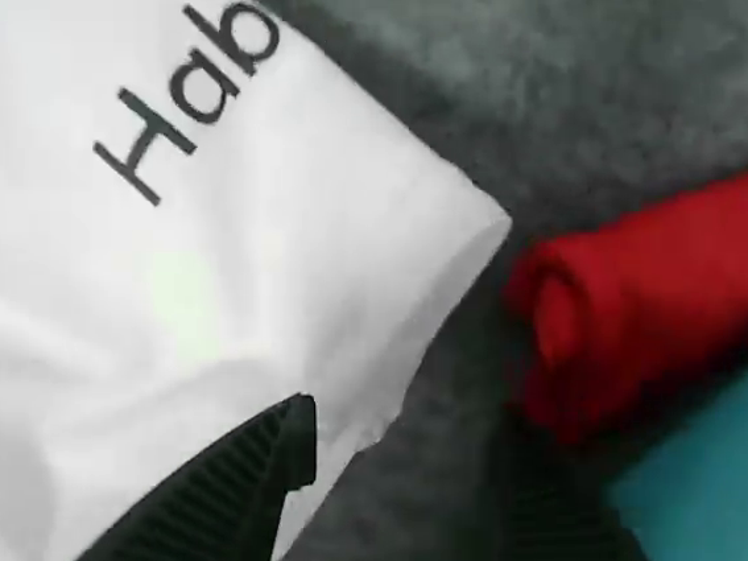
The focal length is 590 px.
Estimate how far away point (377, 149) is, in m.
0.139
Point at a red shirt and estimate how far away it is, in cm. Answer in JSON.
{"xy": [635, 302], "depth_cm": 13.9}
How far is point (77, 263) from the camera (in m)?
0.150
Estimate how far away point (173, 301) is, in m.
0.152
